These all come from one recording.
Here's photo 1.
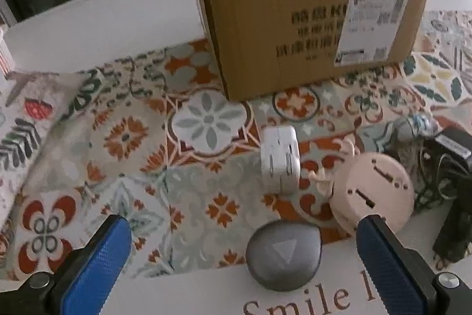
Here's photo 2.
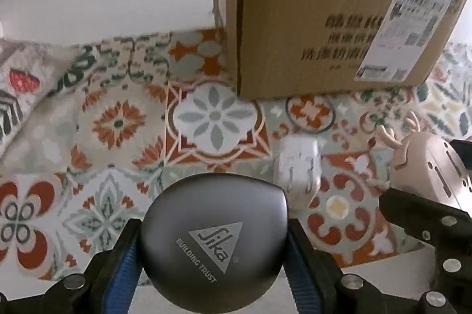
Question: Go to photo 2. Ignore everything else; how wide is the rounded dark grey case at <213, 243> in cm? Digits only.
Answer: 5.1

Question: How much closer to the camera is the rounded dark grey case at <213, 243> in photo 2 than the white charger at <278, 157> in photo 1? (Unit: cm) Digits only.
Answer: 13.0

